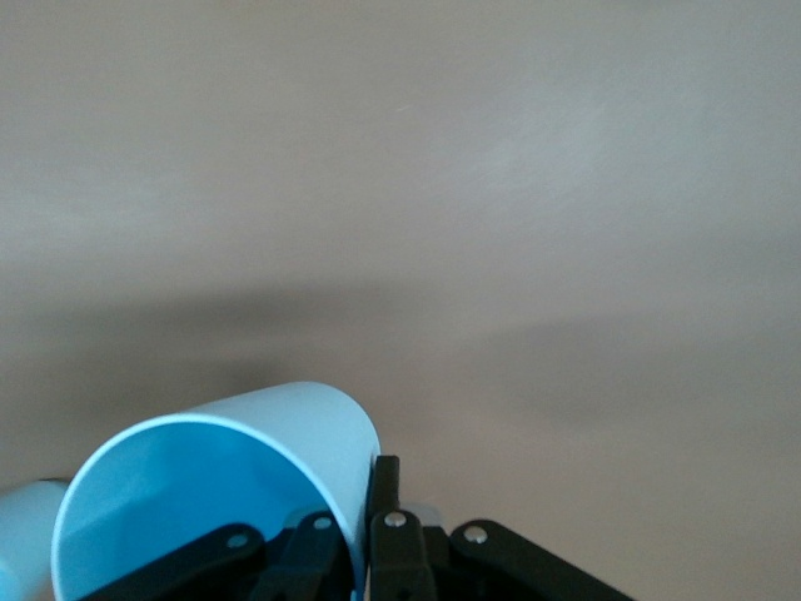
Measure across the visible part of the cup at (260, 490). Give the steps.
Real size: about 7.6 cm
Opposite edges: (67, 492), (366, 489)
Apparent size = sqrt((366 - 67)^2 + (492 - 489)^2) = 299 px
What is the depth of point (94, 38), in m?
0.313
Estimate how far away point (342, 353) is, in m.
0.337
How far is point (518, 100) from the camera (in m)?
0.311
